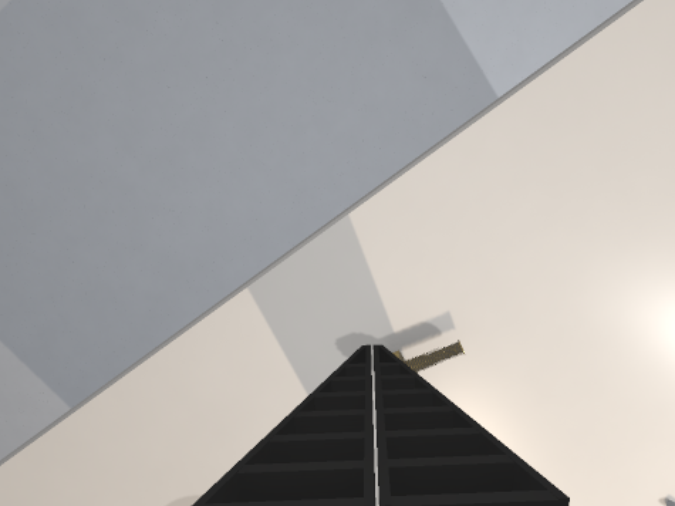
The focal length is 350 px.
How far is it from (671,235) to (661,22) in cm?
12.0

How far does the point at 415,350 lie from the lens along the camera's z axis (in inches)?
8.97

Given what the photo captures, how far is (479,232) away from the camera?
0.20m

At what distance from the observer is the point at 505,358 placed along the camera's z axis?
0.22m

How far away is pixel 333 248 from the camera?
0.713ft

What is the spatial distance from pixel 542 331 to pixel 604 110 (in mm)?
138

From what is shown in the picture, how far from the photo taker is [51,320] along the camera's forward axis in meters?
0.99

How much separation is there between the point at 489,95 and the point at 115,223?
0.92 meters

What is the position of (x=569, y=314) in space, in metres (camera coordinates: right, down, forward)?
(0.152, 0.040, 0.210)

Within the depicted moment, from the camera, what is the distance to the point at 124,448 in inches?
10.66

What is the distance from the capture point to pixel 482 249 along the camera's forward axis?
0.21 meters

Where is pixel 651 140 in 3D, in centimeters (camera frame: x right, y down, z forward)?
(18.3, -6.5, 18.0)

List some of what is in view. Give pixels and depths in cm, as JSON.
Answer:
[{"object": "bolt", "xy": [432, 357], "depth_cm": 21.1}]

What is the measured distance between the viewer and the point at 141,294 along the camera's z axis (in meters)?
0.94

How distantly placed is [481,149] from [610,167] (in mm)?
77
